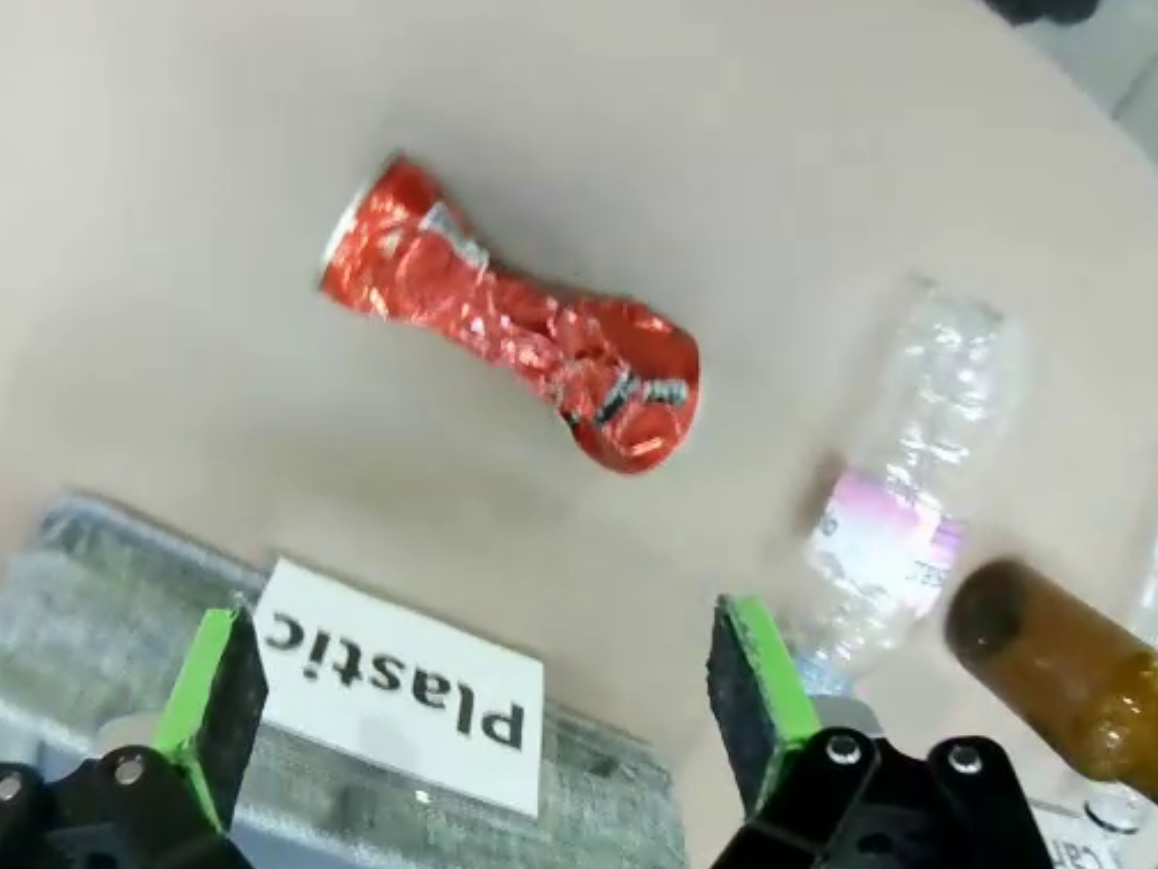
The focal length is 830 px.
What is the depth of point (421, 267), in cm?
23.9
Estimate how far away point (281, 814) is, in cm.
20.6
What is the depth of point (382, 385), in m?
0.293
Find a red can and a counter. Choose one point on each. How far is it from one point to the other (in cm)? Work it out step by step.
Red can: pixel (511, 323), depth ≈ 24.4 cm
Counter: pixel (118, 111), depth ≈ 27.1 cm
Difference across the image ≈ 16.1 cm
Depth difference = 27.1 - 24.4 = 2.7 cm
Straight-line distance = √(difference across the image² + depth difference²) = √(16.1² + 2.7²) = 16.3 cm
